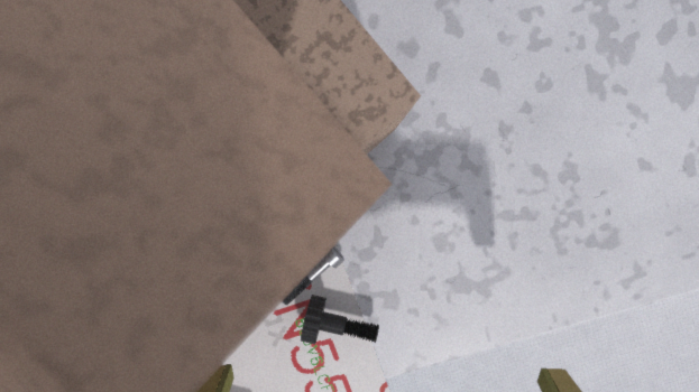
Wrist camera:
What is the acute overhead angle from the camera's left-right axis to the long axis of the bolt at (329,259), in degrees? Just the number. 43
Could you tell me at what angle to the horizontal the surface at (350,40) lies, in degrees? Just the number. 0
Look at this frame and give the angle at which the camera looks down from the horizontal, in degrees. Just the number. 84
